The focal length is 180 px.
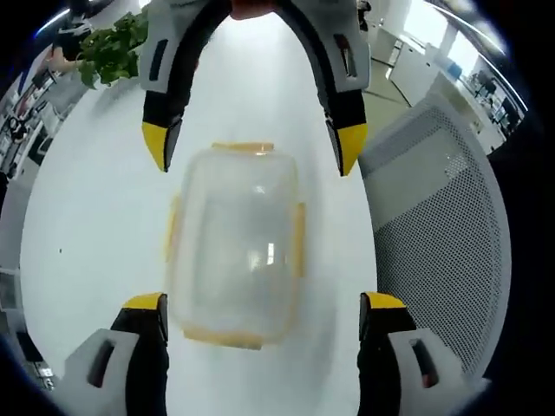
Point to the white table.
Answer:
[94,225]

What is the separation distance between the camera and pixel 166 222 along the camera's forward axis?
223 mm

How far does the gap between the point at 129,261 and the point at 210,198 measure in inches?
6.19

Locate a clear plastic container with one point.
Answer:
(236,247)

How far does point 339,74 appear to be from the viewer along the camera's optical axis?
2.87 inches

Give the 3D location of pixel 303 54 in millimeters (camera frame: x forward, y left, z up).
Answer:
(407, -101, 480)

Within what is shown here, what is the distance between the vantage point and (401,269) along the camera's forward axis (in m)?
0.204

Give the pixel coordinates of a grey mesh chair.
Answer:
(434, 217)

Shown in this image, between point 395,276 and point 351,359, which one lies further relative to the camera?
point 395,276

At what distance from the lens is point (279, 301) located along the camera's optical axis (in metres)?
0.193

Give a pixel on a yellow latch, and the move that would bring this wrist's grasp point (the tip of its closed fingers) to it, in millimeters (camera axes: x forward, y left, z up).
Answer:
(299,238), offset (95, -37, 16)

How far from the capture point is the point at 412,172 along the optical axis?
0.648ft

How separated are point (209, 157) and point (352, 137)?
0.702 feet

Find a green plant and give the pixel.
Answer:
(113, 48)

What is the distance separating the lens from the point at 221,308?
188 mm

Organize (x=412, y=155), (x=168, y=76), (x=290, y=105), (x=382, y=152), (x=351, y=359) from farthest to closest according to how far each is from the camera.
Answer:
(x=290, y=105)
(x=382, y=152)
(x=412, y=155)
(x=351, y=359)
(x=168, y=76)

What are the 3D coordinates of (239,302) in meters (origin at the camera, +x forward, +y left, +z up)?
(0.191, 0.036, -0.106)

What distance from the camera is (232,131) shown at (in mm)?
276

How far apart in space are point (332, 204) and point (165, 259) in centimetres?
23.3

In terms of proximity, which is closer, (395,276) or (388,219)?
(395,276)

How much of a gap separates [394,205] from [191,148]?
1.073 ft

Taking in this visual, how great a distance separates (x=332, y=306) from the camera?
0.190 metres
